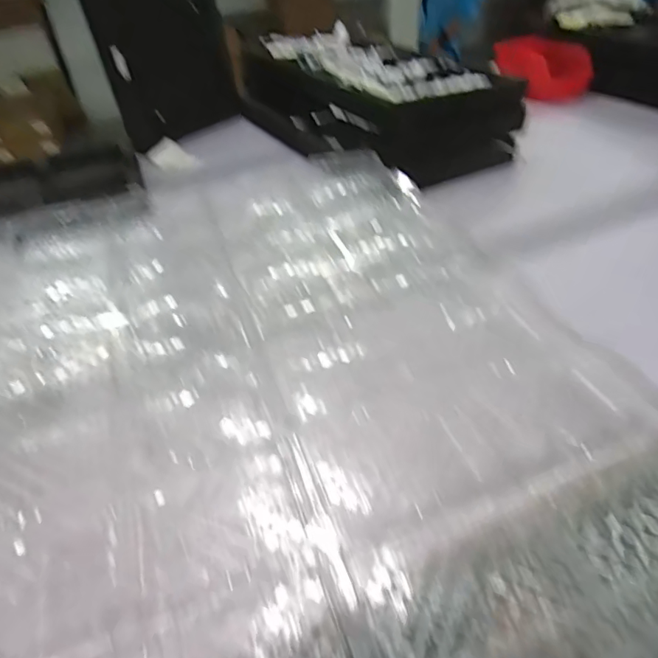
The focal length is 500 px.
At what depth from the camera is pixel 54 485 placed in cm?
29.9

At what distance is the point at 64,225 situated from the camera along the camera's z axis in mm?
503

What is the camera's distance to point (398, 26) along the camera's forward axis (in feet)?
3.277

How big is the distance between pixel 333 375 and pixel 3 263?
1.090ft

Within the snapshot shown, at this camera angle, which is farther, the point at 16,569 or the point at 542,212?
the point at 542,212

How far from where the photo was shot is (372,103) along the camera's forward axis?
0.622 m

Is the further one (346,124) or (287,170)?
(346,124)

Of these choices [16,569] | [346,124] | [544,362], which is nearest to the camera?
[16,569]

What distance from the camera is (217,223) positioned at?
49.5 cm

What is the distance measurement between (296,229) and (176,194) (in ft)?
0.602

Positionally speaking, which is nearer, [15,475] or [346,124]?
[15,475]

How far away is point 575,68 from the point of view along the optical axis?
855 millimetres

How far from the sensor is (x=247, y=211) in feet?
1.682

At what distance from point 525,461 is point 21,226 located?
1.651ft

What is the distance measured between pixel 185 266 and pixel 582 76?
783 mm

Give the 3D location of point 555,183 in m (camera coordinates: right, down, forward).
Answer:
(0.288, -0.185, 0.640)

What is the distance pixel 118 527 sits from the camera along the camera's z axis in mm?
289

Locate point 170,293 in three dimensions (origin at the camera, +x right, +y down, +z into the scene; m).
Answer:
(-0.144, -0.032, 0.458)

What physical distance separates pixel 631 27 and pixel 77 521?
1121 mm

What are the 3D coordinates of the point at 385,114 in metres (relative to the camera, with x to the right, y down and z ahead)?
(0.068, -0.259, 0.609)

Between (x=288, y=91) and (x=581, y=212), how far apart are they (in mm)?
473

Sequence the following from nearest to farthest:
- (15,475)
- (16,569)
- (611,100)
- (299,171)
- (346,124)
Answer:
(16,569), (15,475), (299,171), (346,124), (611,100)

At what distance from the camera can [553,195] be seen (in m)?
0.620
